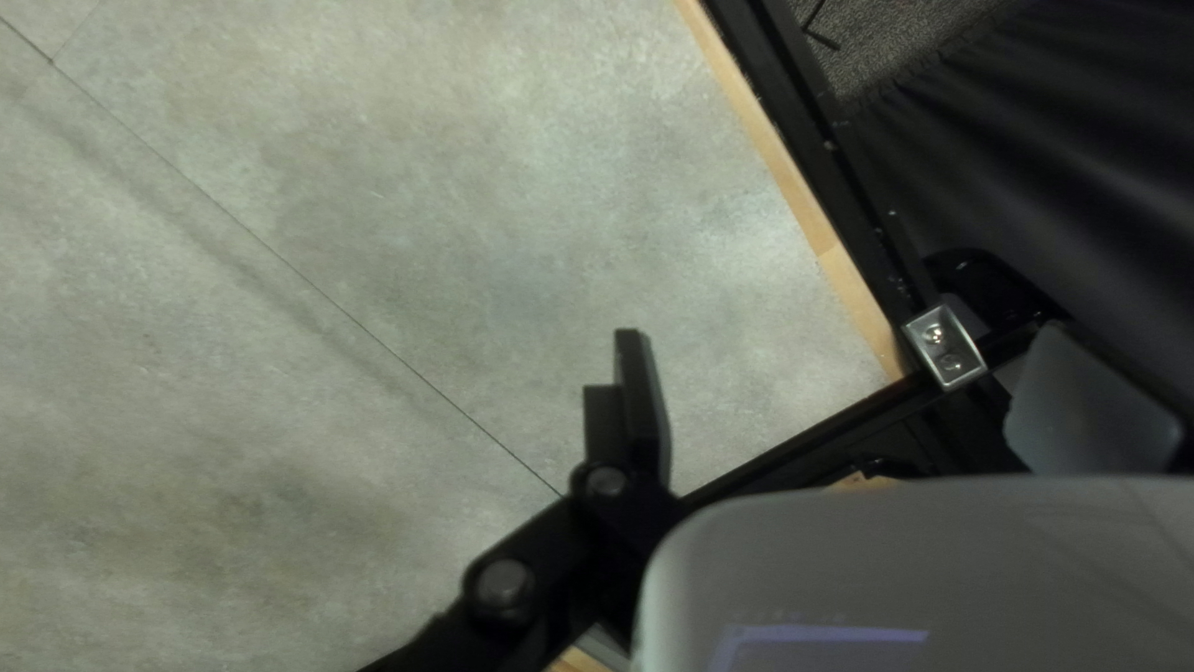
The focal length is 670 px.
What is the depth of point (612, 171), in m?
0.239
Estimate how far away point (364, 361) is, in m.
0.281
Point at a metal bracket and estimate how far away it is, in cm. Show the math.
Location: (934, 330)
Edges: (923, 313), (967, 381)
Size in pixels = √((967 − 923)² + (381 − 313)²) = 81 px
Actual size ≈ 3.4 cm
Distance = focal length × actual size ÷ size in pixels = 670 × 3.4 ÷ 81 = 28.1 cm
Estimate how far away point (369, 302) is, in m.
0.265
